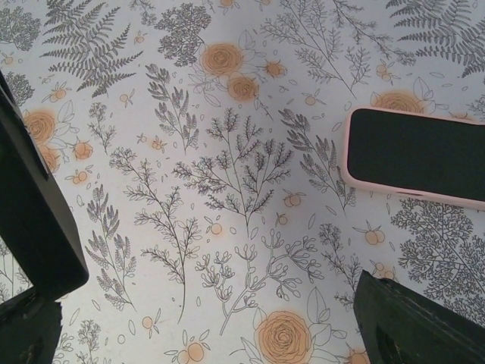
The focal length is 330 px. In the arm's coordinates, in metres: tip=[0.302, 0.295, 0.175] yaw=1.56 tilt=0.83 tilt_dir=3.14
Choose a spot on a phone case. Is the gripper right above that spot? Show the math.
Phone case: at (415, 194)
Going straight down, the gripper lands at: (221, 311)
Error right in the image ~ 0.155 m
Error up in the image ~ 0.085 m
Image right, in the arm's axes = (cos(yaw), sin(yaw)) = (cos(1.56), sin(1.56)) = (0.011, 1.000)
Image up, in the arm's axes = (-sin(yaw), cos(yaw)) = (-1.000, 0.011)
Move = error right * image right + error up * image up = 0.155 * (0.011, 1.000) + 0.085 * (-1.000, 0.011) = (-0.083, 0.156) m
New position = tip + move = (0.302, 0.295) + (-0.083, 0.156) = (0.219, 0.451) m
Length of the move = sqrt((-0.083)**2 + 0.156**2) = 0.177 m
Lined up (within 0.02 m)? 0.177 >= 0.02, so no
